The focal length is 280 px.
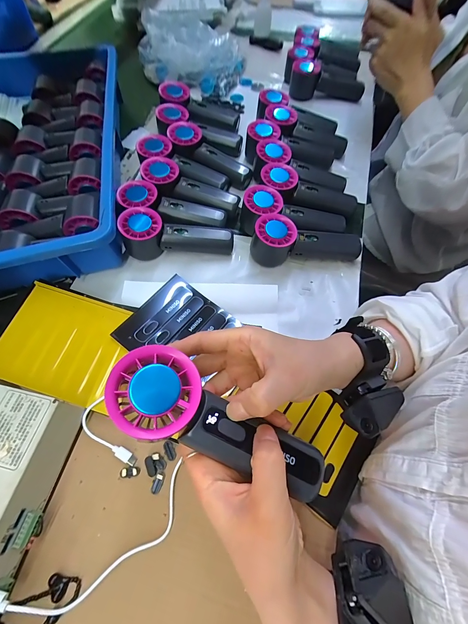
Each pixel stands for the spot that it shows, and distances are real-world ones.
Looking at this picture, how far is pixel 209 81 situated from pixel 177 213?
0.450 m

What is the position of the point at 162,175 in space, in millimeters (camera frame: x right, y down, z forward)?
(-109, -208, 425)

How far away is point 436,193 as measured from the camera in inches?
16.67

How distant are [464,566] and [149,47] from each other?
929mm

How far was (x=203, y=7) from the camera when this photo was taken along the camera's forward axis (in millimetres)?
755

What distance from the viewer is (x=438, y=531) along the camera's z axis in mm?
182

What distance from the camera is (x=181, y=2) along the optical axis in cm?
73.5

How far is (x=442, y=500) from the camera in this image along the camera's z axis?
0.197 m

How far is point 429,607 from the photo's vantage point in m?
0.176

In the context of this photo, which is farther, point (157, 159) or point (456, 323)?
point (157, 159)

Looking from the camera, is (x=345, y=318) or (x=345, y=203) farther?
(x=345, y=203)

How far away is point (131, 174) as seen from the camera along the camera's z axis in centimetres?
49.9

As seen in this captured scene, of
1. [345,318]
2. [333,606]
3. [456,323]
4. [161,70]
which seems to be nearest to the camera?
[333,606]

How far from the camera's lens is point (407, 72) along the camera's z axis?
481 mm

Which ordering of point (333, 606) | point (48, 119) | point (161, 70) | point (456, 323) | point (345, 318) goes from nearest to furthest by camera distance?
1. point (333, 606)
2. point (456, 323)
3. point (345, 318)
4. point (48, 119)
5. point (161, 70)

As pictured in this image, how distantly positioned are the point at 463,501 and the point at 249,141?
52.9 cm

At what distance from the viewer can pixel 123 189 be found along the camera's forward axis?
40.6 cm

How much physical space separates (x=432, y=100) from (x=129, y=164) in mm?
504

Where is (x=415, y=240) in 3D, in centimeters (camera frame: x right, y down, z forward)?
(35.8, -14.0, 55.0)

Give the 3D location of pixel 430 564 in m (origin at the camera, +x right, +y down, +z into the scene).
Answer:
(0.126, 0.162, 0.179)

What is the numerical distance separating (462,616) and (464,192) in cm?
46.7

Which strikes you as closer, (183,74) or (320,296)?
(320,296)
